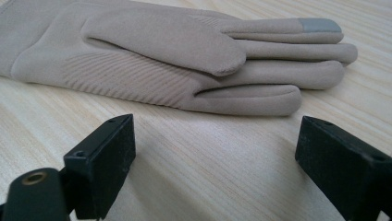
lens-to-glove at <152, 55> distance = 10.9 centimetres
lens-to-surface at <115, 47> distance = 12.2 centimetres
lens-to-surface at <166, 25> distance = 11.1 centimetres
